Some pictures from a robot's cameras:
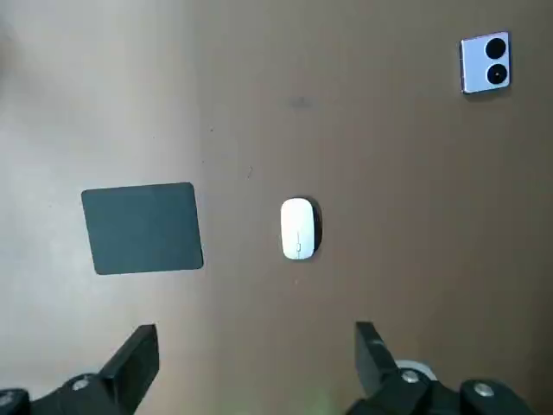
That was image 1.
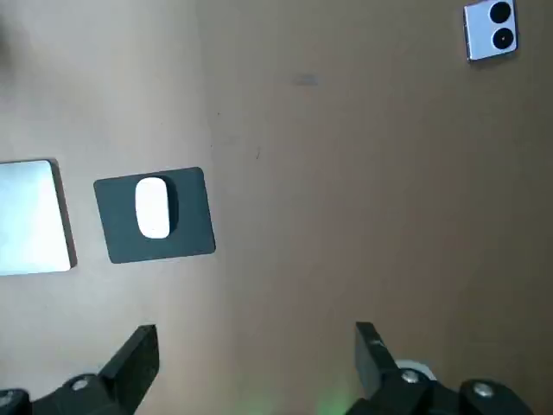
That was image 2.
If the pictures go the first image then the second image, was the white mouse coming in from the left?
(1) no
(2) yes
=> (1) no
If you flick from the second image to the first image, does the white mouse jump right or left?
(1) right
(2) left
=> (1) right
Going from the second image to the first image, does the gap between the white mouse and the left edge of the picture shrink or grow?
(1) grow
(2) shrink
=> (1) grow
